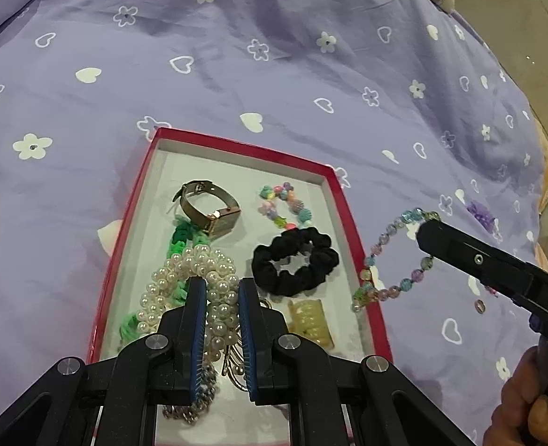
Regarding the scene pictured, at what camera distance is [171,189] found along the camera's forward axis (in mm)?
264

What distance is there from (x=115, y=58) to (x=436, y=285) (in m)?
0.548

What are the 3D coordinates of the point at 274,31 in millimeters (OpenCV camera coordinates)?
(16, -332, 429)

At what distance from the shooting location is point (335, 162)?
40.4 centimetres

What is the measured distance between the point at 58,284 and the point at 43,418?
15.3 cm

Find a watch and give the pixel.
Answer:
(209, 209)

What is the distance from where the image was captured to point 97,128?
26.1 centimetres

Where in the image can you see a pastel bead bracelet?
(284, 205)

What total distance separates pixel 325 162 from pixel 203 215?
0.742ft

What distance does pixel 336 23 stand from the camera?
455 millimetres

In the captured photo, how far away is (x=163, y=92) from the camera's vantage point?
33.8 cm

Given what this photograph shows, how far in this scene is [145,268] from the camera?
20.2 cm

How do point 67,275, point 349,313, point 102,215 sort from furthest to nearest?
point 349,313 > point 102,215 > point 67,275

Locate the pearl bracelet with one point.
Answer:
(188, 280)

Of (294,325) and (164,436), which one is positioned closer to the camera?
(164,436)

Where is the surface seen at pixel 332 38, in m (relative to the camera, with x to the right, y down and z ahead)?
(0.126, -0.343, 0.466)

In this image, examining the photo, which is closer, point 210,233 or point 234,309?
point 234,309

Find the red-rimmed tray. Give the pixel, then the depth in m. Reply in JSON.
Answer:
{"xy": [338, 205], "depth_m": 0.320}

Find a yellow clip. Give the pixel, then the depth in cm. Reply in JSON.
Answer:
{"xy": [310, 317], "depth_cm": 19.9}

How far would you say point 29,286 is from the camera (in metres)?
0.147

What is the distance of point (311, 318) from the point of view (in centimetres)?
19.8

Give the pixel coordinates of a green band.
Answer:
(183, 242)

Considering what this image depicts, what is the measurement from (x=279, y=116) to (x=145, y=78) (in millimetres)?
203
